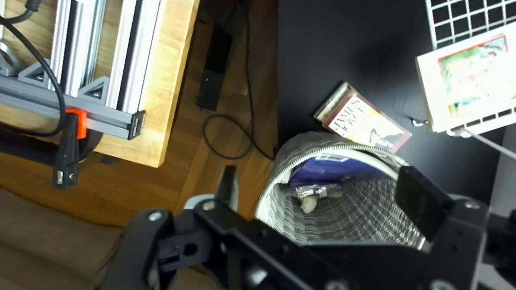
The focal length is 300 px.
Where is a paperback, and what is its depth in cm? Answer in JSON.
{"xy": [365, 123], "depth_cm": 64.9}
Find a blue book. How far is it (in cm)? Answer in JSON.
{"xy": [322, 169], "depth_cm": 59.1}
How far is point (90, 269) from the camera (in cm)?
110.1
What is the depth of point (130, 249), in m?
0.09
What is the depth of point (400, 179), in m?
0.16
